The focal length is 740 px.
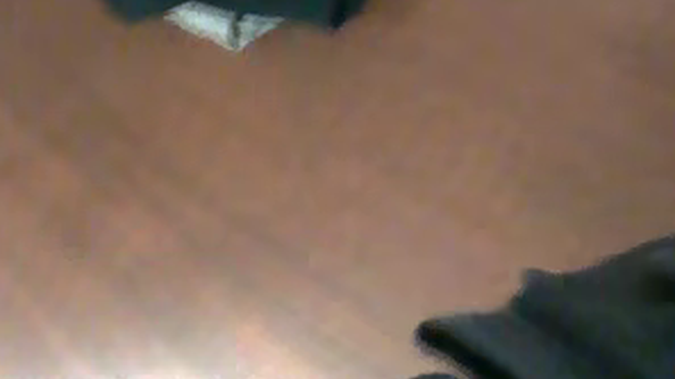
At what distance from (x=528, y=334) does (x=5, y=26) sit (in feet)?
1.698

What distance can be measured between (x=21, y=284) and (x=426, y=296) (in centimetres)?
31.6

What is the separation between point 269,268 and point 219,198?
6.2 centimetres

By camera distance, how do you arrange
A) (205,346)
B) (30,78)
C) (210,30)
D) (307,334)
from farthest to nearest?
(30,78), (210,30), (205,346), (307,334)

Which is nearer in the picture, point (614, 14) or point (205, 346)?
point (614, 14)

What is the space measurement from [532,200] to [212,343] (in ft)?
0.648

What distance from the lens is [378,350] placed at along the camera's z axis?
14.21 inches

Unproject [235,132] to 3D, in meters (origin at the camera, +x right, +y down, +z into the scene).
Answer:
(-0.062, -0.034, 0.455)

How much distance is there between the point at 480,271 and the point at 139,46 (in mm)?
309

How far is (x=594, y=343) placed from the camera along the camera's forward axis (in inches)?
12.10

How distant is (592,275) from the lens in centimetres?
31.5

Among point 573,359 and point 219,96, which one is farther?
point 219,96

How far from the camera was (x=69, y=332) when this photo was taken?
48.7 centimetres

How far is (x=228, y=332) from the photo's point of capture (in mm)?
415

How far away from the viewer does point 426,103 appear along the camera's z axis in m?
0.385

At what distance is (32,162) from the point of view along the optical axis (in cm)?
56.0

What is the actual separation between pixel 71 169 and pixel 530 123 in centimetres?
33.4

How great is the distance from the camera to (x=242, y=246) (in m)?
0.427

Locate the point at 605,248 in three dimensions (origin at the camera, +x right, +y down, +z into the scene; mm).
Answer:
(117, 26, 315)

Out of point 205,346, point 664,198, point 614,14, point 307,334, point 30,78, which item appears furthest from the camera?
point 30,78

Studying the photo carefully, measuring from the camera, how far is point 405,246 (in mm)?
369

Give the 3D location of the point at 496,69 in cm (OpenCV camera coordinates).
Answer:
(8.0, -6.0, 36.9)
